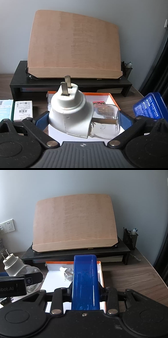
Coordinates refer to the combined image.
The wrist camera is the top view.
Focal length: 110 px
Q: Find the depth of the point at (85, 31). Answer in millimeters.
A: 384
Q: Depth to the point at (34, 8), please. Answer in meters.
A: 0.325
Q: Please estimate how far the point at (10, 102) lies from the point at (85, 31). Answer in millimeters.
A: 369
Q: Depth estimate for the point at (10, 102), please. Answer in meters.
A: 0.261
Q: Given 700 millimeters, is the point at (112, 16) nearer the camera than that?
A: yep
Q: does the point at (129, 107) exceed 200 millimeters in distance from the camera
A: yep
